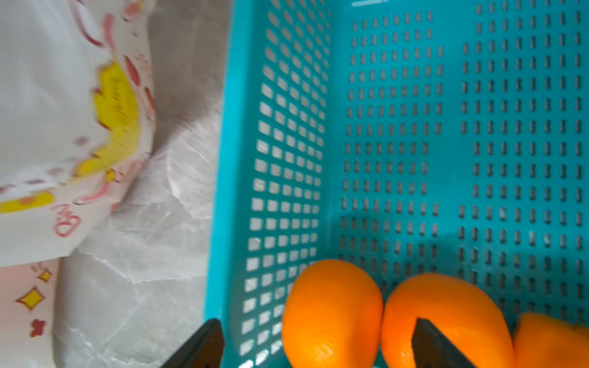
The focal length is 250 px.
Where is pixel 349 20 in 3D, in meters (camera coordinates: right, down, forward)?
(0.051, -0.138, 0.225)

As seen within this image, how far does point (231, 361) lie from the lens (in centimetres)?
13.1

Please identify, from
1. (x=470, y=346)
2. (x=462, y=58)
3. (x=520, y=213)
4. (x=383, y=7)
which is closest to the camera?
(x=470, y=346)

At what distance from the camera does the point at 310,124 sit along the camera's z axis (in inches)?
7.74

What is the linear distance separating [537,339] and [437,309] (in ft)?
0.20

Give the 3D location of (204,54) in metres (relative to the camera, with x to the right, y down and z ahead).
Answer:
(-0.096, -0.131, 0.285)

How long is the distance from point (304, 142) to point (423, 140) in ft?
0.32

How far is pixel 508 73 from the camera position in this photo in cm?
17.7

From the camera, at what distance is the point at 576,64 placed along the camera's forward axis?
16.3 centimetres

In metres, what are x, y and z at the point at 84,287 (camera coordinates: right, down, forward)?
(-0.245, 0.114, 0.311)

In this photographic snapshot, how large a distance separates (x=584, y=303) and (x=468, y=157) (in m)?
0.12

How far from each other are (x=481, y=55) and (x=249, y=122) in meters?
0.19

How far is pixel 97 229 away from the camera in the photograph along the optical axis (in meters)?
0.31

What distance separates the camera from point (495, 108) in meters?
0.18

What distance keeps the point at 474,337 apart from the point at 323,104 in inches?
7.02

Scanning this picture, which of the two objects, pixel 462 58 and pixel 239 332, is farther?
pixel 462 58

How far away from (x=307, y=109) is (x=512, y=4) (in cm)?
17.5

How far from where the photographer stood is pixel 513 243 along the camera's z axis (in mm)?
163

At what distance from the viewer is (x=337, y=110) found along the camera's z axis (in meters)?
0.22

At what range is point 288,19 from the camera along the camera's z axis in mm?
170

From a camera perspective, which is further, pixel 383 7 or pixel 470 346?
pixel 383 7

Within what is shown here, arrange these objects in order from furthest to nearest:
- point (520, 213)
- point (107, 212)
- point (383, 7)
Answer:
point (107, 212) > point (383, 7) > point (520, 213)

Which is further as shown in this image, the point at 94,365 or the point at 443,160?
the point at 94,365
